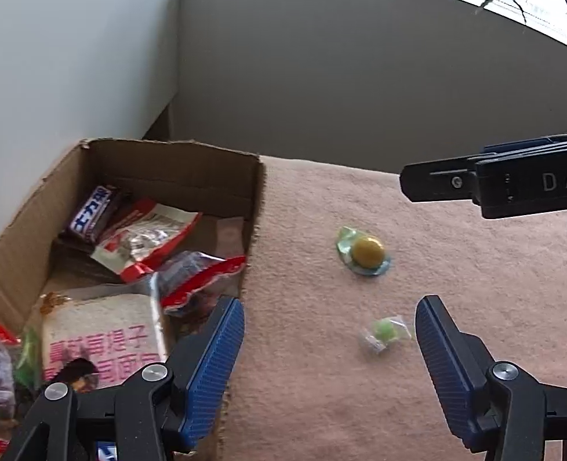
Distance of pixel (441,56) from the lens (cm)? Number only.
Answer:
63.6
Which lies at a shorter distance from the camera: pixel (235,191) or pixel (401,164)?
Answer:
pixel (235,191)
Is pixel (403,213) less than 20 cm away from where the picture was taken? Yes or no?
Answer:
No.
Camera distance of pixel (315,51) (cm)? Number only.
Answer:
66.4
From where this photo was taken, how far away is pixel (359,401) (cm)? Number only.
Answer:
19.9
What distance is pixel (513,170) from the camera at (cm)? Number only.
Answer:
10.4
